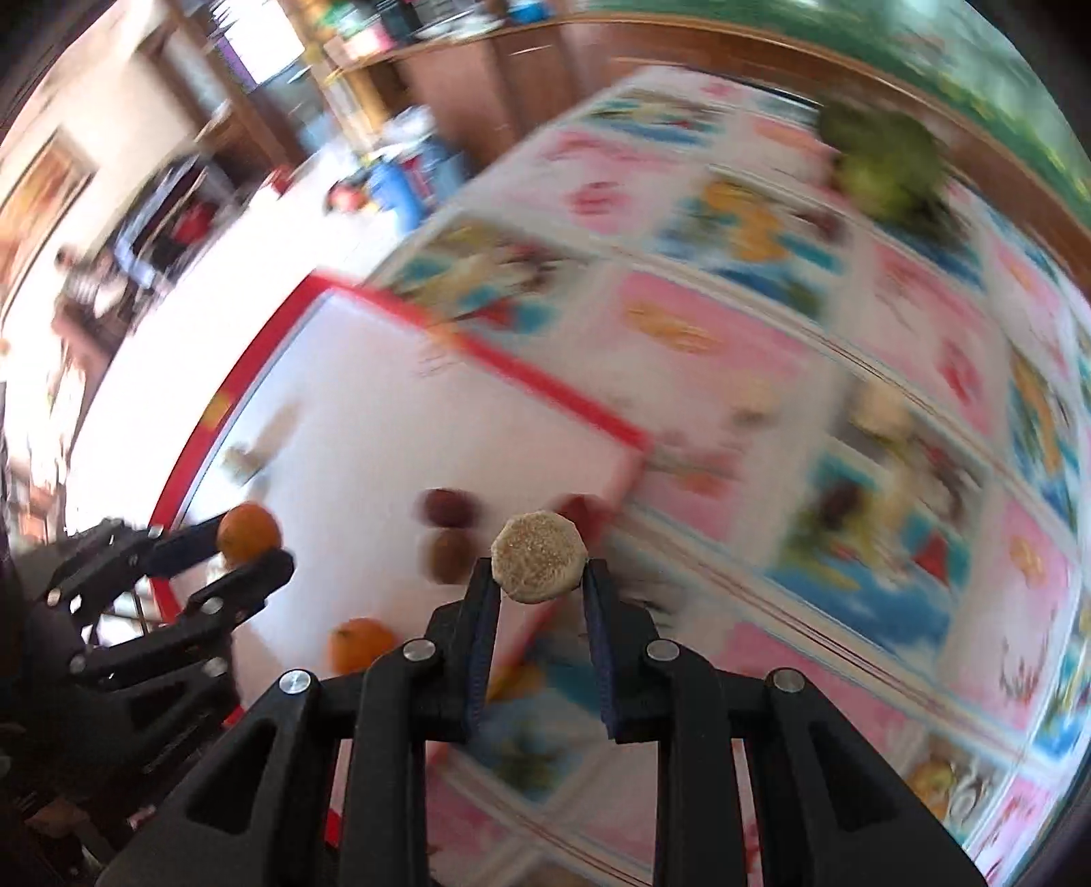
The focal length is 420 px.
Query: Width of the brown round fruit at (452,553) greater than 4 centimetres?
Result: Nope.
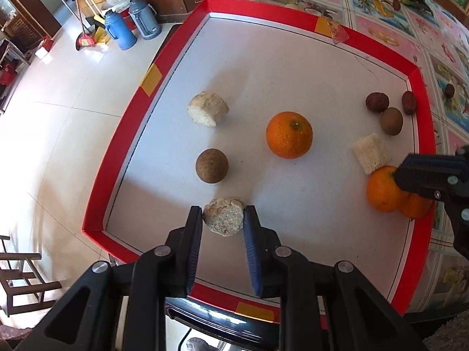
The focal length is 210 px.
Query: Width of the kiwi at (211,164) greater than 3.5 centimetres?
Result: Nope.
